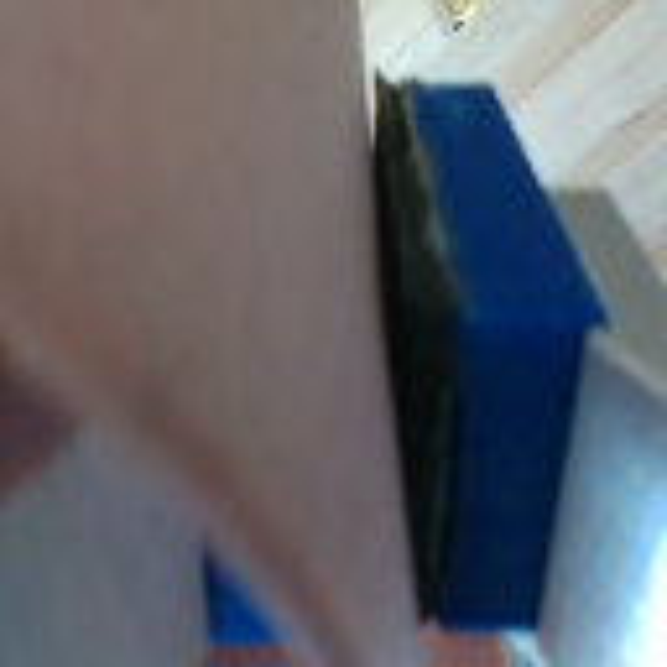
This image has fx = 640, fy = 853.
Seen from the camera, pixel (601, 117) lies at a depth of 0.642 meters.
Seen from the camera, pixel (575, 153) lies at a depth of 0.655 meters.
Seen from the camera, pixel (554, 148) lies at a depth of 0.654 meters.
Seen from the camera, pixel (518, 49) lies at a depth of 0.626 meters.
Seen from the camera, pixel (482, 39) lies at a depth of 0.626 meters.
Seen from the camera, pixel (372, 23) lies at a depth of 0.629 meters.
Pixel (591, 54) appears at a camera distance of 0.623 meters.
